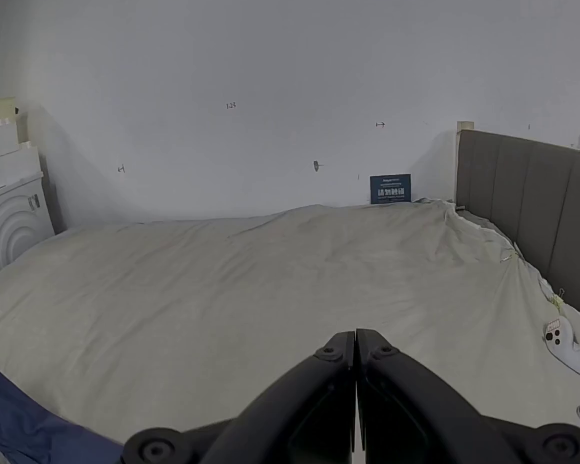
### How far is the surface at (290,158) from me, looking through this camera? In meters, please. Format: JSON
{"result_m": 1.15}

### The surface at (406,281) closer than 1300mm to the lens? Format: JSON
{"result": true}

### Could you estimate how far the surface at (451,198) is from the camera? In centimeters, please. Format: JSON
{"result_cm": 110}

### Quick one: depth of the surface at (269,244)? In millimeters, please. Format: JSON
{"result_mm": 891}

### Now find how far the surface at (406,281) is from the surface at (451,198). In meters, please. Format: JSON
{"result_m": 0.73}

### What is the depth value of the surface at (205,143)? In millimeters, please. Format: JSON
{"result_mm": 1179}

